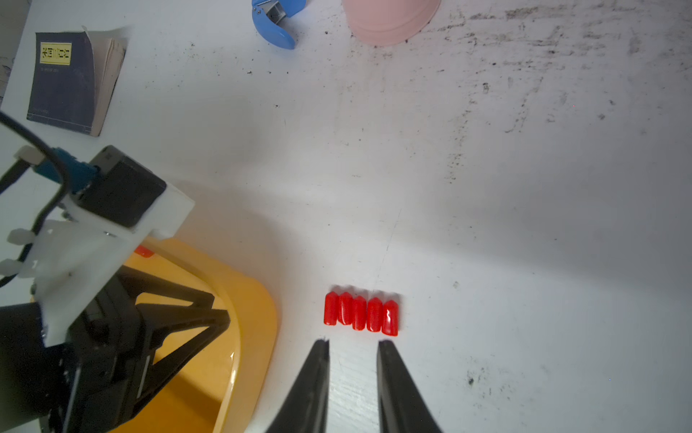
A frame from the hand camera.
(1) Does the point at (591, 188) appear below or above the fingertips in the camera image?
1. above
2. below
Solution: 1
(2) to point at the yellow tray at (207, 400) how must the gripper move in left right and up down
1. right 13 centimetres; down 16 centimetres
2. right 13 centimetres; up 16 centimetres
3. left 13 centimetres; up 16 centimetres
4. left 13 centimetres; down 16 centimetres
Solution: 4
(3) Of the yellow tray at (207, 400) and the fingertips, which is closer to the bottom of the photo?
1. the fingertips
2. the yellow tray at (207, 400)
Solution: 2
